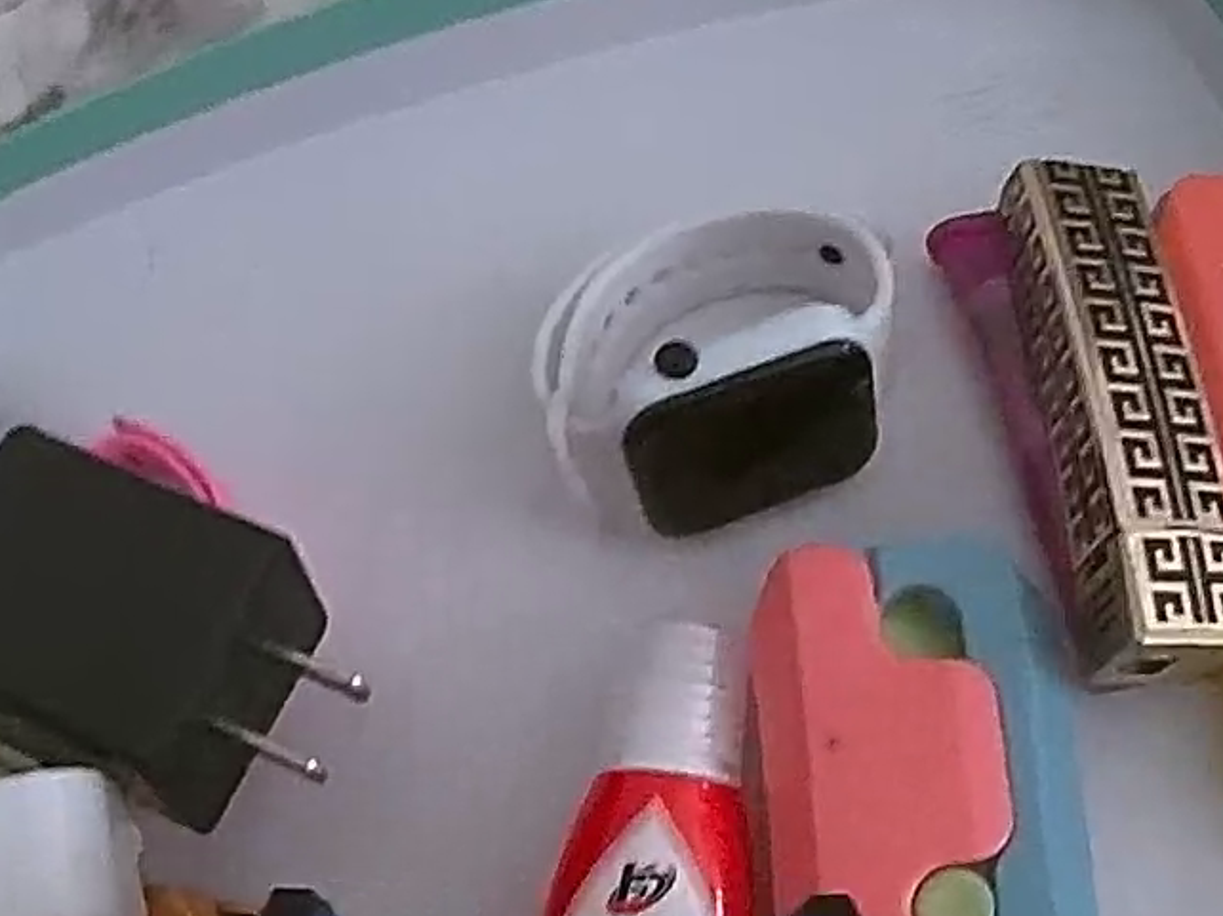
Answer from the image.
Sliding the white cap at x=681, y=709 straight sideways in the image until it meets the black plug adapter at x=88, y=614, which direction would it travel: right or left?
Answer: left
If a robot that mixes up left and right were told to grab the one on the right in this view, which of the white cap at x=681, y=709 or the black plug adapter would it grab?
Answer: the black plug adapter
